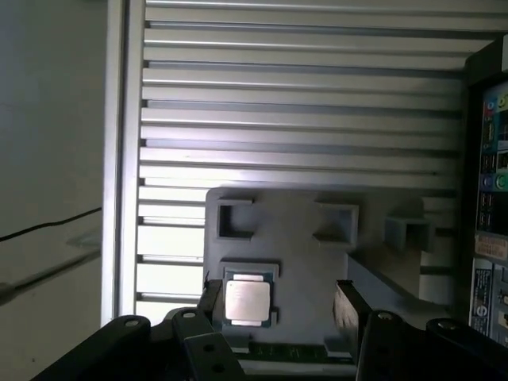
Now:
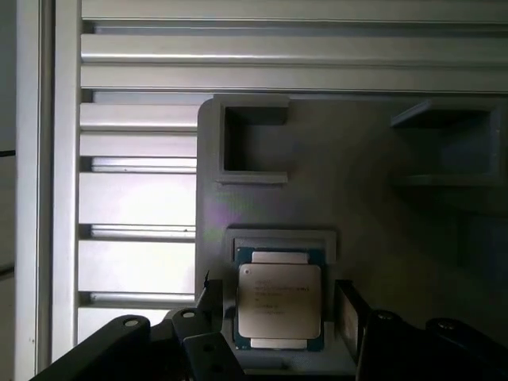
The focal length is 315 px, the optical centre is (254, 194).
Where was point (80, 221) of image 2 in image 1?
[137, 252]
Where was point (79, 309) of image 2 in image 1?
[137, 302]
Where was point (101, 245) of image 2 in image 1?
[149, 266]
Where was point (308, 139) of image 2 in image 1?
[266, 211]
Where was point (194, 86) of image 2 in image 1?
[203, 178]
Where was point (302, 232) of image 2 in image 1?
[260, 264]
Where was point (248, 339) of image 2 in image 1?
[230, 320]
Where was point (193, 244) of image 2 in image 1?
[202, 267]
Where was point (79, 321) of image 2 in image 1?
[137, 308]
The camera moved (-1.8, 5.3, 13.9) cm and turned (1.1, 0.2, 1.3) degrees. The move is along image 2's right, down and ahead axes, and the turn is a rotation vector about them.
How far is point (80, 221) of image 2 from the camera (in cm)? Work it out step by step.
Same point in image 1: (137, 252)
Lens distortion: small
With the camera's turn undone = (137, 252) rotated by (-1.1, -0.2, -1.3) degrees = (137, 261)
Parallax in x = 137 − 80 = 57 px
Pixels from centre = 137 − 254 = -117 px
Depth = (focal length × move right − pixels from centre × move ahead) / parallax = (315 × (-1.8) − (-117) × 13.9) / 57 = (-567 − (-1626.3)) / 57 = 1059.3 / 57 = 18.6 cm
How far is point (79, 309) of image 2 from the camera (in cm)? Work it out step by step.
Same point in image 1: (137, 302)
Lens distortion: small
With the camera's turn undone = (137, 302) rotated by (-1.1, -0.2, -1.3) degrees = (138, 312)
Parallax in x = 138 − 79 = 59 px
Pixels from centre = 138 − 254 = -116 px
Depth = (focal length × move right − pixels from centre × move ahead) / parallax = (315 × (-1.8) − (-116) × 13.9) / 59 = (-567 − (-1612.4)) / 59 = 1045.4 / 59 = 17.7 cm
